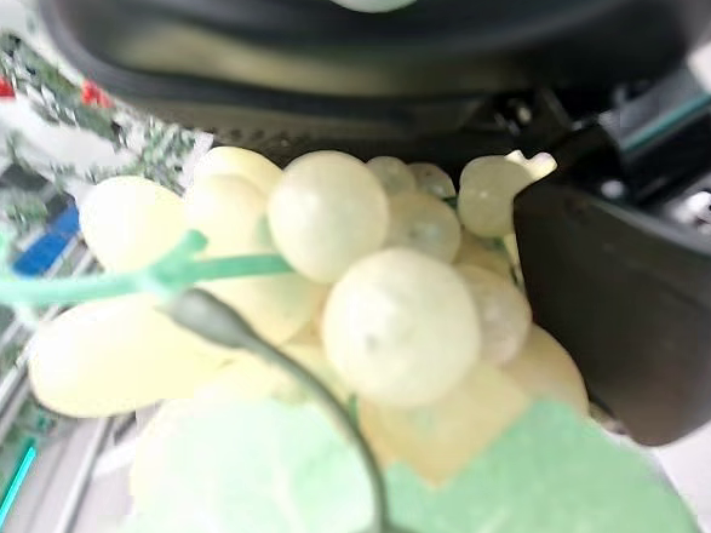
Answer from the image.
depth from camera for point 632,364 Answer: 6.4 cm
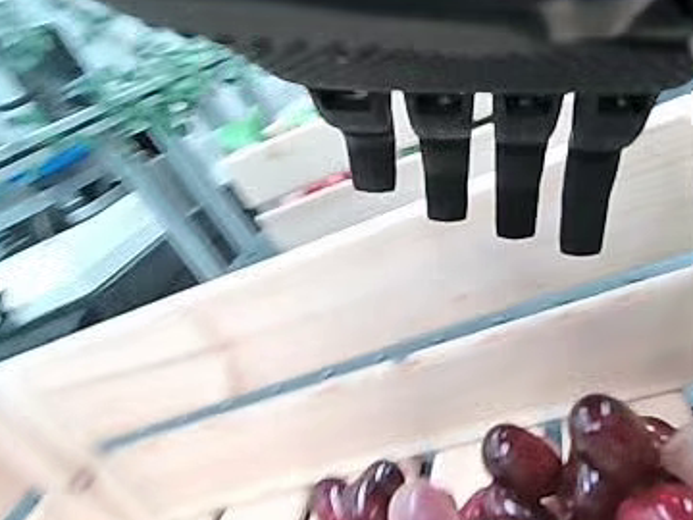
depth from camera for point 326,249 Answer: 26.0 cm
